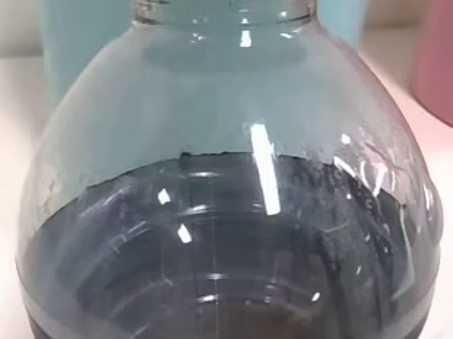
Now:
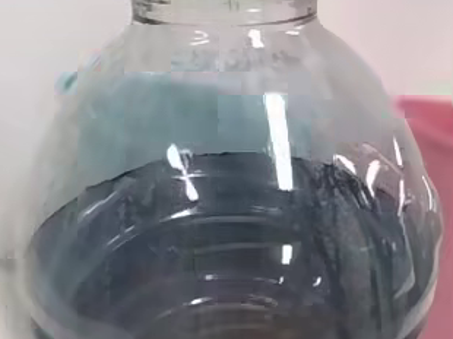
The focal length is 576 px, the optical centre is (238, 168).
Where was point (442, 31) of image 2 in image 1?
out of view
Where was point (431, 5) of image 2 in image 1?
out of view
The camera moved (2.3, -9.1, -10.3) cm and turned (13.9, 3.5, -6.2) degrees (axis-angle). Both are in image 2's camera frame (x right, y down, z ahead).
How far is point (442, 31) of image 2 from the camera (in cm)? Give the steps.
Match in image 1: out of view, so can't triangulate
Depth ≈ 58.6 cm
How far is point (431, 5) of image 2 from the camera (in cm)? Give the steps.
Match in image 1: out of view, so can't triangulate
Depth ≈ 56.7 cm
